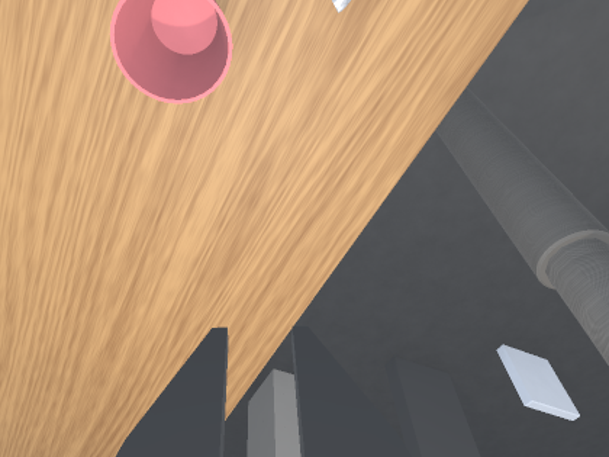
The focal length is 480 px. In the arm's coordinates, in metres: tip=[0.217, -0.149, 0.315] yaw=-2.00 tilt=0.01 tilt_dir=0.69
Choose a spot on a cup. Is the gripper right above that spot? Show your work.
Cup: pixel (171, 39)
Going straight down, the gripper lands at: (259, 15)
Gap right in the picture ≈ -0.075 m
Gap up in the picture ≈ -0.018 m
Picture right, in the arm's axes = (cos(yaw), sin(yaw)) = (cos(-2.00), sin(-2.00)) = (-0.416, -0.909)
Picture up, in the arm's axes = (-sin(yaw), cos(yaw)) = (0.909, -0.416)
Move = gap right × picture right + gap up × picture up = -0.075 × (-0.416, -0.909) + (-0.018) × (0.909, -0.416) = (0.015, 0.076) m
Goal = tip + move = (0.217, -0.149) + (0.015, 0.076) = (0.232, -0.073) m
Length of the move = √(0.015² + 0.076²) = 0.077 m
Lined up (within 0.02 m)? 0.077 ≥ 0.02, so no
